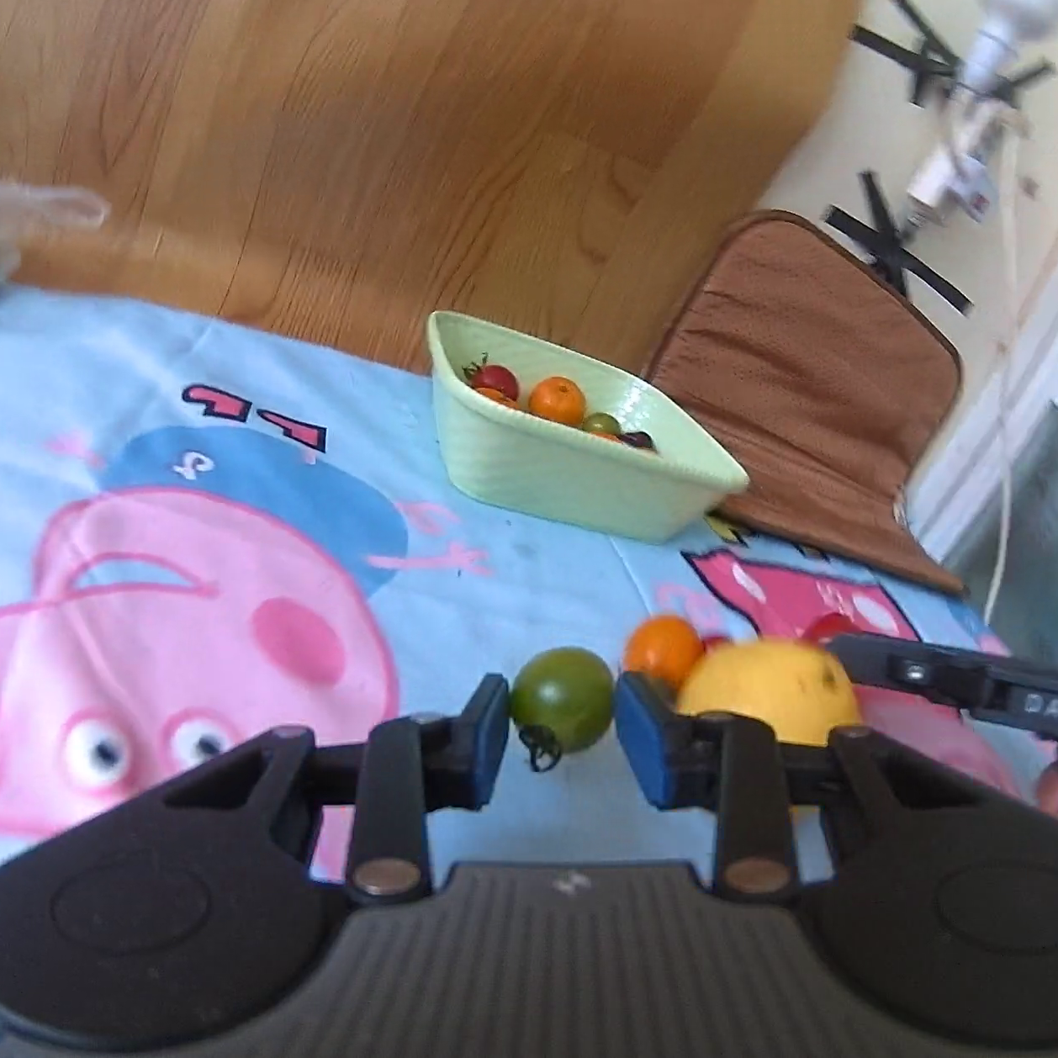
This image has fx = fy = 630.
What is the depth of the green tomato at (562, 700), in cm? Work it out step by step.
Real size ≈ 2.6 cm
Opposite edges: (542, 653), (584, 750)
Apparent size = √((584 - 542)² + (750 - 653)²) = 106 px
Distance = focal length · real size / apparent size = 630 · 2.6 / 106 = 15.5 cm
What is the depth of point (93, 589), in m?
0.15
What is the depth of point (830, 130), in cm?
41.5
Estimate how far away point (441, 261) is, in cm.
42.6
